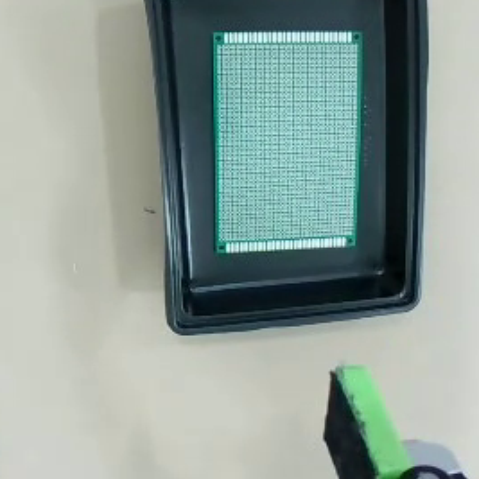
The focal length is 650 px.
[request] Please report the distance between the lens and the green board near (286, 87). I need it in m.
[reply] about 0.329m
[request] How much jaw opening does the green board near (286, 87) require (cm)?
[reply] about 7.9cm
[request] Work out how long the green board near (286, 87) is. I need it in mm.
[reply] about 119mm
